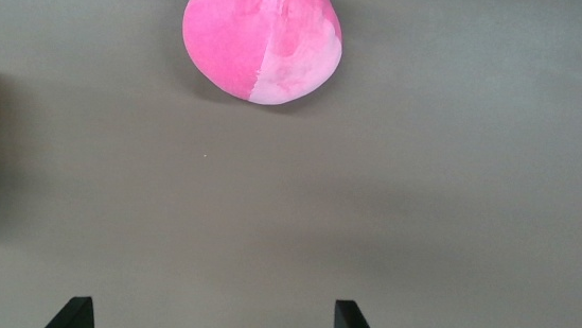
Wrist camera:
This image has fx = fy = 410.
left-right and up-down from the gripper's centerline to the toy seen at column 264, row 33: Right by 3.2 cm, then up by 15.8 cm.
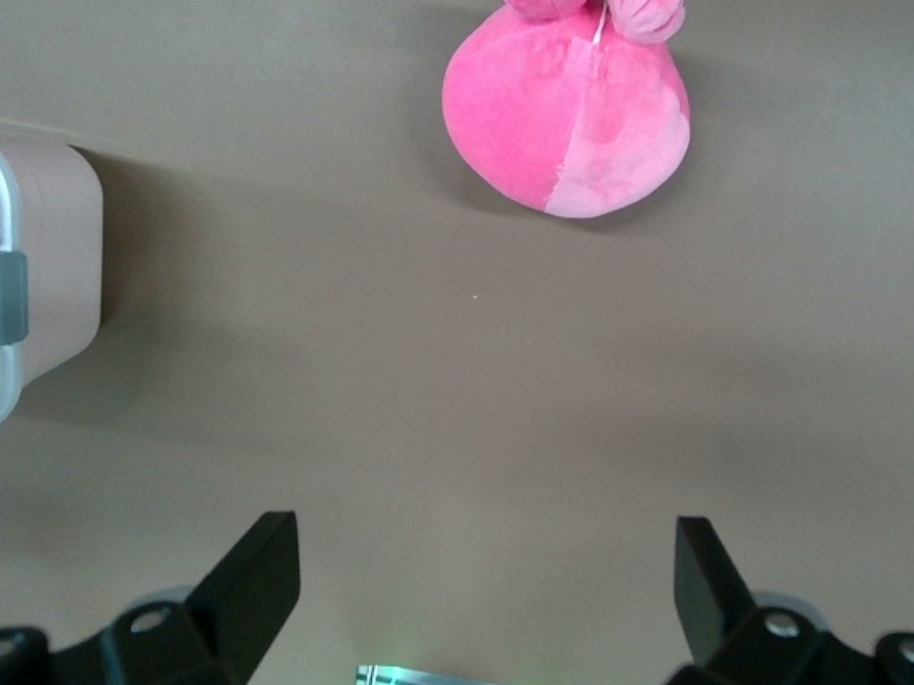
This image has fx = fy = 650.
left-right and up-down from the gripper's centerline to the toy seen at column 569, row 112: Right by 3.5 cm, then up by 15.0 cm.
